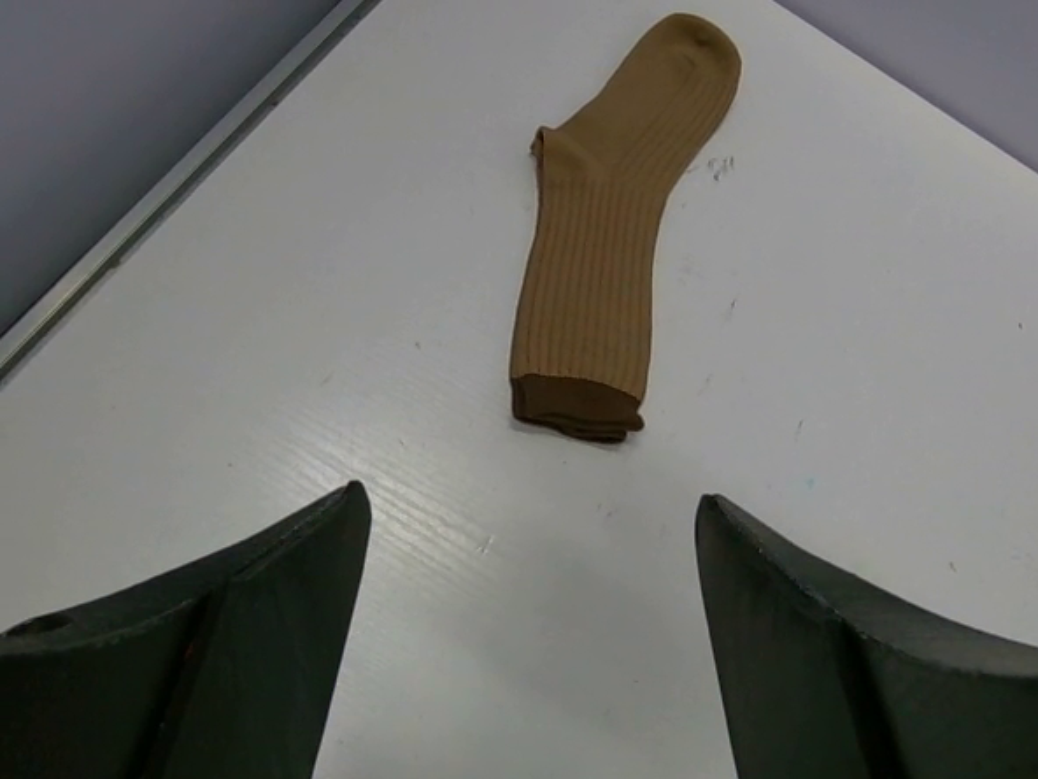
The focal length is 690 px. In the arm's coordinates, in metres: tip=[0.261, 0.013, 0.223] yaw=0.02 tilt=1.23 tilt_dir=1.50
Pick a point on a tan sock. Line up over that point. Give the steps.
Tan sock: at (614, 162)
Spot straight below the gripper: (440, 595)
Error right in the picture ≈ 0.088 m
Error up in the picture ≈ 0.271 m
Picture right, in the arm's axes = (cos(yaw), sin(yaw)) = (cos(0.02), sin(0.02)) = (1.000, 0.020)
Picture up, in the arm's axes = (-sin(yaw), cos(yaw)) = (-0.020, 1.000)
Move = error right · picture right + error up · picture up = 0.088 · (1.000, 0.020) + 0.271 · (-0.020, 1.000) = (0.083, 0.273) m
New position = tip + move = (0.261, 0.013) + (0.083, 0.273) = (0.344, 0.286) m
Length of the move = √(0.083² + 0.273²) = 0.285 m
Lined up before the move (within 0.02 m)? 0.285 ≥ 0.02, so no
